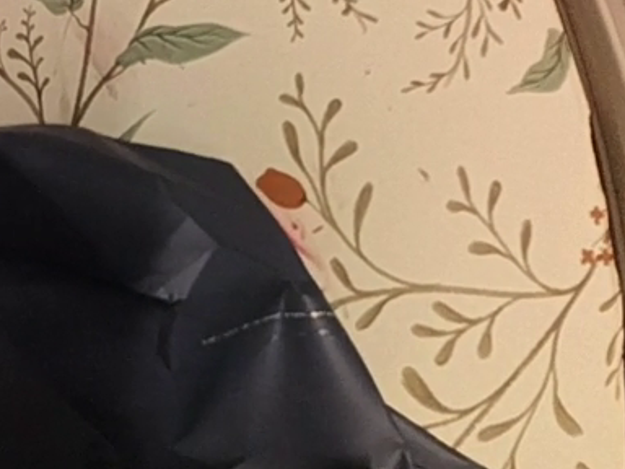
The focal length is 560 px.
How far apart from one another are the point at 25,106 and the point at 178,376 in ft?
0.24

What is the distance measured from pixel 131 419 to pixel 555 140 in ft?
0.37

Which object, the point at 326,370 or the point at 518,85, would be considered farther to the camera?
the point at 518,85

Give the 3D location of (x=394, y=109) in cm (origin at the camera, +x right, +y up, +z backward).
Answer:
(1.9, 2.8, -12.3)

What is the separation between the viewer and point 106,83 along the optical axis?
119mm

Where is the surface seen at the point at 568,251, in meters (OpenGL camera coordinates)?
(0.058, -0.004, -0.118)

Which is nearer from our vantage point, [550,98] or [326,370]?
[326,370]

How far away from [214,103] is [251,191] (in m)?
0.02

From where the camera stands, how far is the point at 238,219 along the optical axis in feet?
0.36

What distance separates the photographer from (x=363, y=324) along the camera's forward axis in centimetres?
11.0

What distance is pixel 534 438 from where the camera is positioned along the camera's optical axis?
107 millimetres

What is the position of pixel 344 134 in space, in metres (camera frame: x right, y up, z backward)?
(0.007, 0.022, -0.120)

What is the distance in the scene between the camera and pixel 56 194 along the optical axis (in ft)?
0.35

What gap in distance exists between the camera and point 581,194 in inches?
4.78

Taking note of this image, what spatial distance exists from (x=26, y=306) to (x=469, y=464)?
0.318 ft

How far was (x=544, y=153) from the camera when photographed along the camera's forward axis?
123 mm

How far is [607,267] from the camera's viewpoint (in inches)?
4.62

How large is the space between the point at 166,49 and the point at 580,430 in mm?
128

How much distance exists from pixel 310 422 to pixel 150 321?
37 millimetres

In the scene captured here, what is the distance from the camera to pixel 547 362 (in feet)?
0.36
